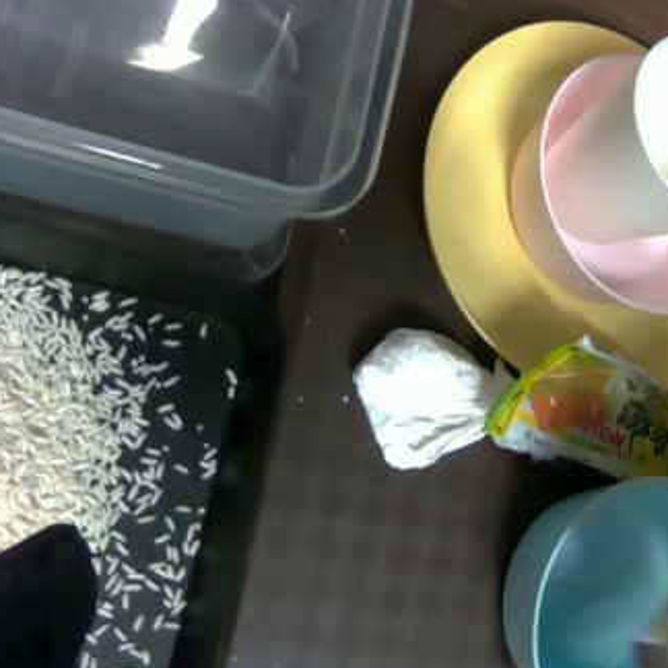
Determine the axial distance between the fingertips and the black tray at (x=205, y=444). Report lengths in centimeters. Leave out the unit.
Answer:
14.4
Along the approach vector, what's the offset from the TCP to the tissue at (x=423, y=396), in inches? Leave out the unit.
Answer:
6.2
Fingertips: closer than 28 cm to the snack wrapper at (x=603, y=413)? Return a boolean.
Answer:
true
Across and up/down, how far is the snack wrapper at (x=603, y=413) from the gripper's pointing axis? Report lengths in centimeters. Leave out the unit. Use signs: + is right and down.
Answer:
(9.1, 9.0)
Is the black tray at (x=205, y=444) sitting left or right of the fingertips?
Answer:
left
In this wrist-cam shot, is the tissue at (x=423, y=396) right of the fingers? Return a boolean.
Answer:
true
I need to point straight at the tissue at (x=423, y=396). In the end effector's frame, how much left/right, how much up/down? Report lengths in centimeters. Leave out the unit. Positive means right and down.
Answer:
(1.4, 7.4)
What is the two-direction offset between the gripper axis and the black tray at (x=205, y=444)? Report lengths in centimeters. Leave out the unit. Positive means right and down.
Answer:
(-7.2, 8.7)
